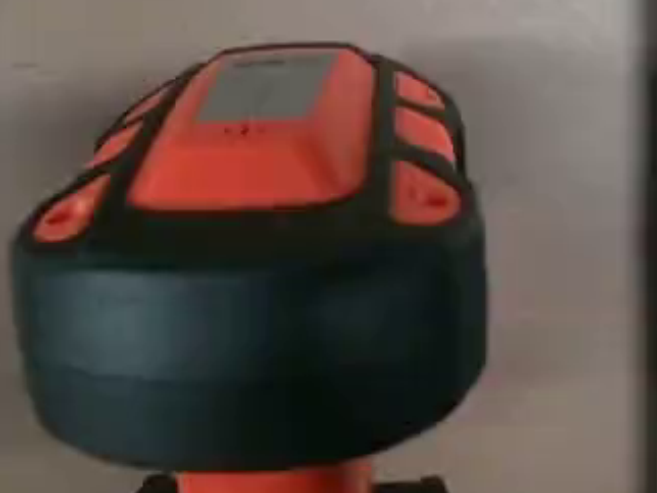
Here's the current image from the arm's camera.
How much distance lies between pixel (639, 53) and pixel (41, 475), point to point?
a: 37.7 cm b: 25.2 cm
b
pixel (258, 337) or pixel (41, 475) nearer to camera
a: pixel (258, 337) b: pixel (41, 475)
a
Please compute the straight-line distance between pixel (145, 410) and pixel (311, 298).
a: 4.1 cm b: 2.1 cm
b
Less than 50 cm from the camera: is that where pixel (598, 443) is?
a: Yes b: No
a
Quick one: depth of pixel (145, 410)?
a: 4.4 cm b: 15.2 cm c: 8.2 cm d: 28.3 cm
c
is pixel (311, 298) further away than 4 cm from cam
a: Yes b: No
a
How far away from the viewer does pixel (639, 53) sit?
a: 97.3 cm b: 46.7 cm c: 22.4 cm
c
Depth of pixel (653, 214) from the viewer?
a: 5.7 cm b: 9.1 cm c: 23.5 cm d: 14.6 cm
c
